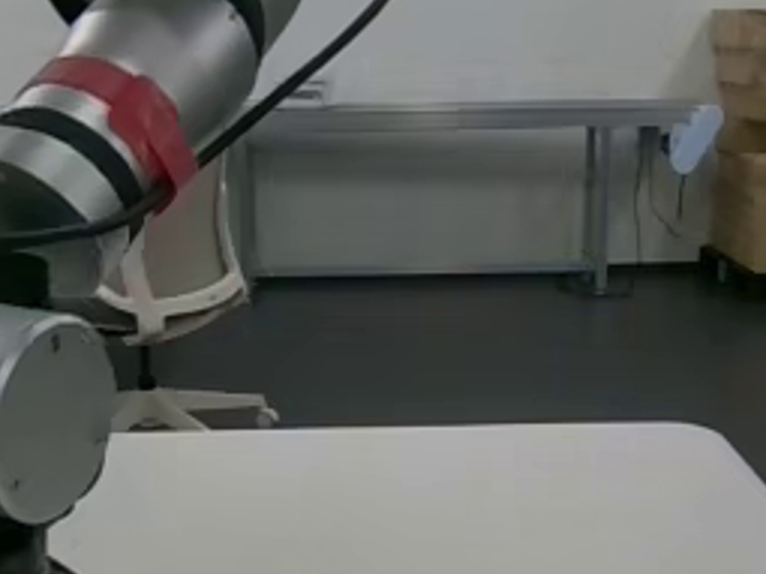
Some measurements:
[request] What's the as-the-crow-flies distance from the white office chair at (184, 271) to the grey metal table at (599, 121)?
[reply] 280.8 cm.
